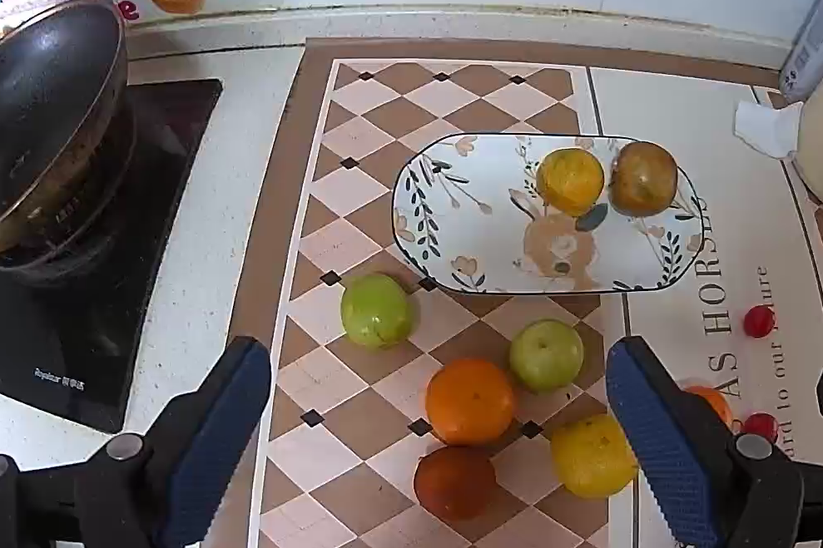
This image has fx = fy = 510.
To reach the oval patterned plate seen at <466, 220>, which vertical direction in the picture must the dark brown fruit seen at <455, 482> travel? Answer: Up
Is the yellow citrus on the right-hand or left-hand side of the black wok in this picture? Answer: Right
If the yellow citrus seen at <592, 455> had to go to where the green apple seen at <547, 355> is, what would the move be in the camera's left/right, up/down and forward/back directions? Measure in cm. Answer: Left by 2.7 cm, up by 6.1 cm, forward by 3.8 cm
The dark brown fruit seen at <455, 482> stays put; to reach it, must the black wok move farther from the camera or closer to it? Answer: Closer
